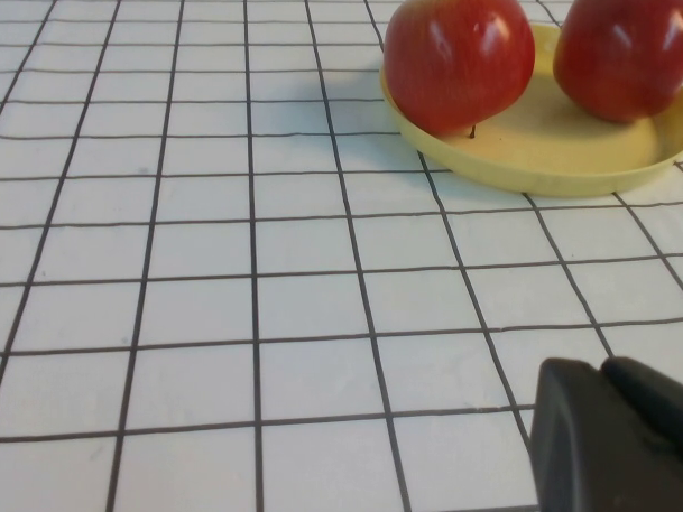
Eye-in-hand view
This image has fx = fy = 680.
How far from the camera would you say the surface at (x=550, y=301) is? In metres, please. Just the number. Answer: 0.30
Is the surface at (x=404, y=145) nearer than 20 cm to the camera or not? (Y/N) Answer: N
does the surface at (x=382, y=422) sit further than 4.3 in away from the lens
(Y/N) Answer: Y
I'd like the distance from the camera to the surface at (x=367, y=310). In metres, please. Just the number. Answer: 0.29
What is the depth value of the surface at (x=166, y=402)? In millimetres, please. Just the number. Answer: 249
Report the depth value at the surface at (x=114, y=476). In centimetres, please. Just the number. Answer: 23
